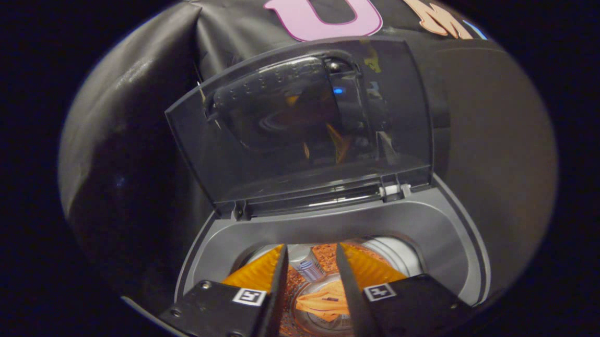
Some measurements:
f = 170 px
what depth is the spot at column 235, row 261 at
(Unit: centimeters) 23.4cm
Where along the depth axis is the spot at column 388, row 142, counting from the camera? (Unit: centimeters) 18.4cm
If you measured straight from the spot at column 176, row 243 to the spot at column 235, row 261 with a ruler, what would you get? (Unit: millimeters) 144mm
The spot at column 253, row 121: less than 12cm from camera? no
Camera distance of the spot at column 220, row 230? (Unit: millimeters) 234mm
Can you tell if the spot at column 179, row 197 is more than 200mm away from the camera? yes
